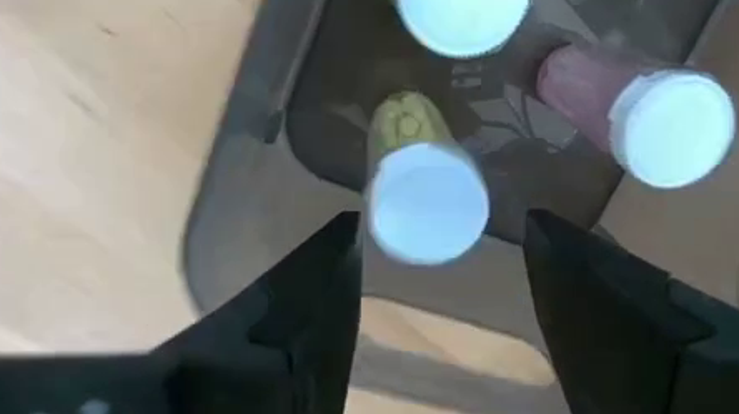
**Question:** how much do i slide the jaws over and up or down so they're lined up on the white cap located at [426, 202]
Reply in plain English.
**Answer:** Just 0.2 inches left and 0.3 inches up.

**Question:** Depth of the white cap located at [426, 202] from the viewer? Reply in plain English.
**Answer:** Maybe 4.3 inches.

